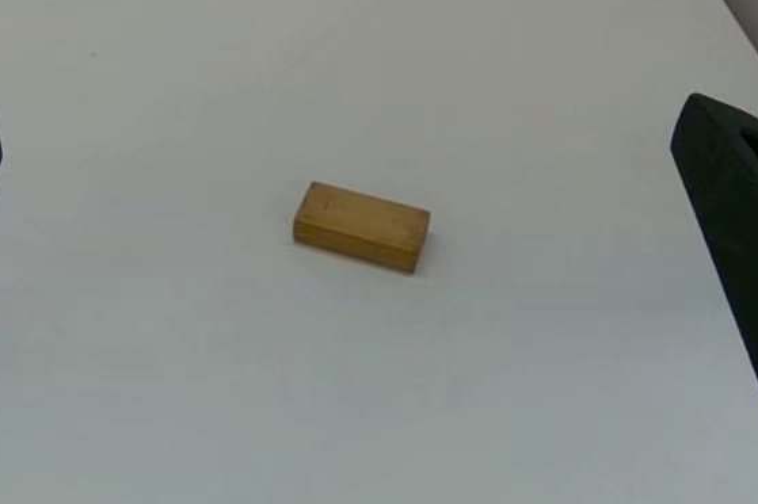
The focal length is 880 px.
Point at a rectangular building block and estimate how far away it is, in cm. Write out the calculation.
Position in the image: (361, 225)
Edge pixels: (297, 210), (424, 244)
Apparent span = sqrt((424 - 297)^2 + (244 - 210)^2) = 131 px
Physical span: about 5.6 cm
Depth = focal length * physical span / apparent span = 880 * 5.6 / 131 = 37.6 cm
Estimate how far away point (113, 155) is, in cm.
43.5
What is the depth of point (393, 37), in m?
0.513
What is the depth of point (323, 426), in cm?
31.9
